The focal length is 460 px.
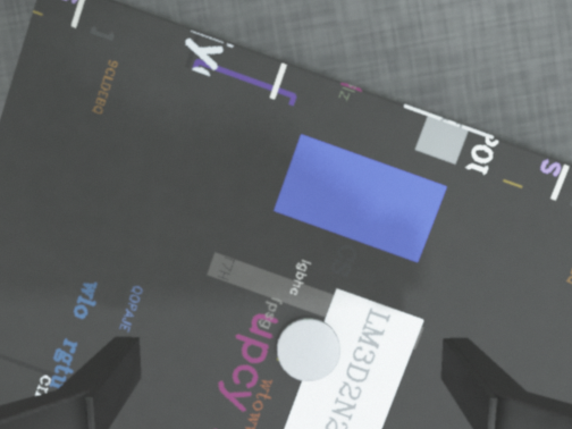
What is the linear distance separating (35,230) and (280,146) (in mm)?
74

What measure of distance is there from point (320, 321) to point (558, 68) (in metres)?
0.112

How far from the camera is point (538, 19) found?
0.148 m

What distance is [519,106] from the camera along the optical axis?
150 mm

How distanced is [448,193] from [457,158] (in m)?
0.010

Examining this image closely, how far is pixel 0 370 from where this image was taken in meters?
0.136

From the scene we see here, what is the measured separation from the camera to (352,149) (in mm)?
128

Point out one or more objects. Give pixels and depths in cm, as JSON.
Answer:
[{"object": "coin", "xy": [309, 350], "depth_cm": 13.1}, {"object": "book", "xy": [263, 234], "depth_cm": 13.1}]

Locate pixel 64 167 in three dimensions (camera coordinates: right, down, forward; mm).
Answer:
(-63, -13, 131)

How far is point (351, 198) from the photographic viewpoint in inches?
5.10

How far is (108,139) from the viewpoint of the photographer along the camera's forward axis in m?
0.130

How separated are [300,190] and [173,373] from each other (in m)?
0.065

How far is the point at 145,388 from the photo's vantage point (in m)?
0.135

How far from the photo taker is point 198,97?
0.129 m

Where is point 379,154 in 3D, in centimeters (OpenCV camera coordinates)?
(2.6, -1.7, 12.8)
